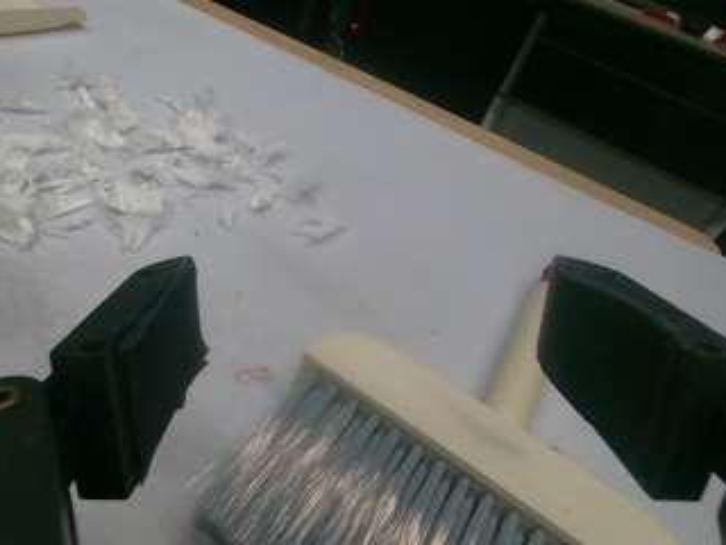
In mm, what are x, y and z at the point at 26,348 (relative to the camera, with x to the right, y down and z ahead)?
(-129, 29, 179)

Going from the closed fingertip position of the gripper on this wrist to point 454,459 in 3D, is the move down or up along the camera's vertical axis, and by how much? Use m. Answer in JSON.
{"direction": "down", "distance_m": 0.060}

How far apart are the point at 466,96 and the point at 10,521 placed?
5.938 ft

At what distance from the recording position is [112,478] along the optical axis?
0.066m

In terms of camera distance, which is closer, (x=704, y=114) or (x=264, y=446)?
(x=264, y=446)

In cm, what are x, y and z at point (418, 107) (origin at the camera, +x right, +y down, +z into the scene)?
(6.0, -17.9, 54.1)

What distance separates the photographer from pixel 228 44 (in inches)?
18.54

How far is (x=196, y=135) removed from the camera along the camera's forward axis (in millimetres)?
325

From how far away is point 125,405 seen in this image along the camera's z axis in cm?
6.7

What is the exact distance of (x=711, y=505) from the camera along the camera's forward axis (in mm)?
231

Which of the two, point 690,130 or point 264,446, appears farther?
point 690,130

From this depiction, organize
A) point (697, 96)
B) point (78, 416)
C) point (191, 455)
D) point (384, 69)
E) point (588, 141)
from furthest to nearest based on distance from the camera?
point (384, 69) → point (588, 141) → point (697, 96) → point (191, 455) → point (78, 416)

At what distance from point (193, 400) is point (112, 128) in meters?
0.208

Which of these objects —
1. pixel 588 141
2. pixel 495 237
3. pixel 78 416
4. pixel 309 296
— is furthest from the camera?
pixel 588 141

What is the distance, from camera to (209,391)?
7.56 inches

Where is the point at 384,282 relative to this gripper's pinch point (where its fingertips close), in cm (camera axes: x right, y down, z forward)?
(1.0, -0.3, 16.3)

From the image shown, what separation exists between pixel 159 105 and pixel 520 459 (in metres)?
0.321

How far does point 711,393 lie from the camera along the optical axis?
72 mm

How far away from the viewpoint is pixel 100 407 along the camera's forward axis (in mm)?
64

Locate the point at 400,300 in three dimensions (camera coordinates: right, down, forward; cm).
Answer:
(2.0, 1.5, 26.9)

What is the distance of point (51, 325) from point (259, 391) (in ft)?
0.290

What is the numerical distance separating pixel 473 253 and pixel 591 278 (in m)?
0.236

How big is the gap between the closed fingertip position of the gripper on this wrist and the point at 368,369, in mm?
93

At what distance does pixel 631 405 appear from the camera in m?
0.081

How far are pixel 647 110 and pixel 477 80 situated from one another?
507 mm

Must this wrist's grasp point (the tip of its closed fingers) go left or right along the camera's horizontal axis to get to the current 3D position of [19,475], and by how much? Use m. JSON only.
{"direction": "left", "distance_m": 0.038}

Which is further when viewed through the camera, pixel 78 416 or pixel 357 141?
pixel 357 141
